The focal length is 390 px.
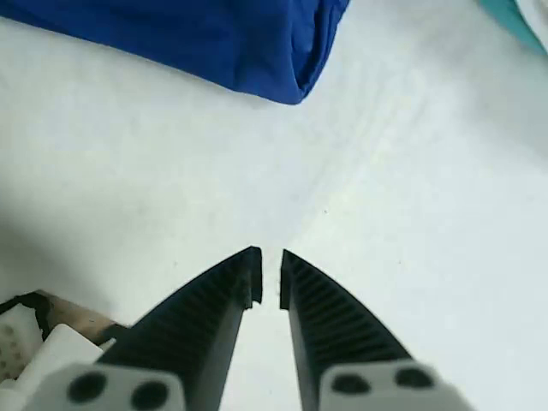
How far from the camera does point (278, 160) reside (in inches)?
7.77

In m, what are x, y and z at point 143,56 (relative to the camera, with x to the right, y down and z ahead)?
(-0.056, -0.065, 0.175)

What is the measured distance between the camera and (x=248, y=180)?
7.89 inches

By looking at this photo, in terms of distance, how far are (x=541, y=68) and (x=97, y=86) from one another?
0.688 ft

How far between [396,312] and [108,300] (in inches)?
6.71

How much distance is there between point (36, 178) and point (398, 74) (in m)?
0.184

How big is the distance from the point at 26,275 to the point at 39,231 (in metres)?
0.030

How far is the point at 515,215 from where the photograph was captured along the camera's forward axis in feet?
0.705

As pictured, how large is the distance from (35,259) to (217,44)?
15.1 cm

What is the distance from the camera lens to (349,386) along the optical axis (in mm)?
75

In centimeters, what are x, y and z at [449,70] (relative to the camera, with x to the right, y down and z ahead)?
(8.5, -6.1, 18.4)

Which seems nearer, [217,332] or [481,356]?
[217,332]

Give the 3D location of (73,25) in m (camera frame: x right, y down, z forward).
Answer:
(-0.084, -0.075, 0.168)

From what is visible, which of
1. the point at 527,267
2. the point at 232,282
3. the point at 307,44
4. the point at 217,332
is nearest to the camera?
the point at 217,332

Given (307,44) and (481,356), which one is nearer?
(307,44)

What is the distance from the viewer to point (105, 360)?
83mm

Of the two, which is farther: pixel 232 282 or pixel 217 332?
pixel 232 282

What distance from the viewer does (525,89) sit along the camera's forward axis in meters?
0.189

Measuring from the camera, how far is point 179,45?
17.2 centimetres

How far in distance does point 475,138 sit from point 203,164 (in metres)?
0.138

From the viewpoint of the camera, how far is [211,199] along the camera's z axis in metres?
0.203

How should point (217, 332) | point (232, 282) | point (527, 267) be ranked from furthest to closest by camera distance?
point (527, 267) → point (232, 282) → point (217, 332)

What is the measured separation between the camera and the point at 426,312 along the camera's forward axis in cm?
23.8
